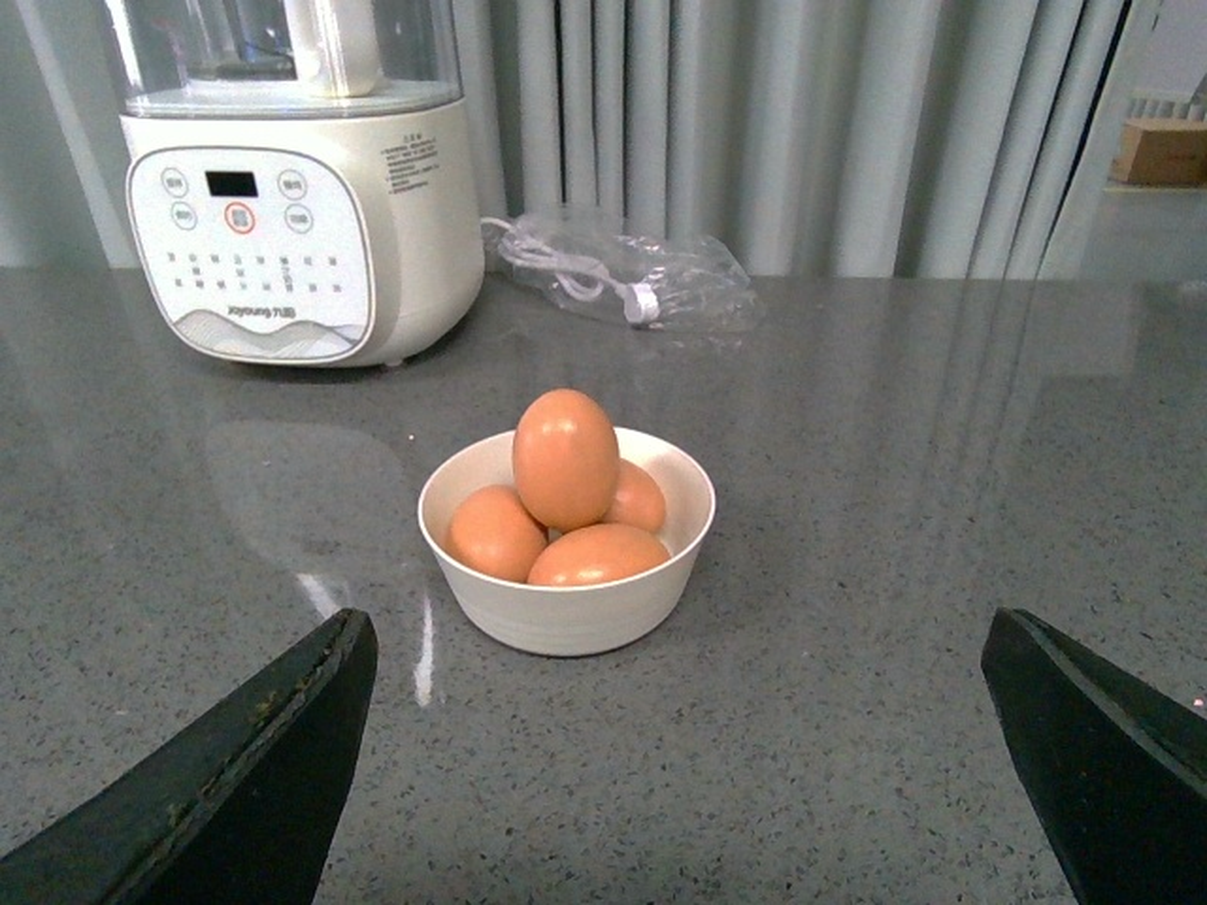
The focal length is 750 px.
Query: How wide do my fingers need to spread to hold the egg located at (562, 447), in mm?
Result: I'd say 41 millimeters.
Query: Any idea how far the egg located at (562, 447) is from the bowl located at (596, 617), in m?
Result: That's roughly 0.064 meters.
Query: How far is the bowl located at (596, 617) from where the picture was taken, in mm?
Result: That's 269 millimeters.
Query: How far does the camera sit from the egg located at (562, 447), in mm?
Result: Maybe 282 millimeters.
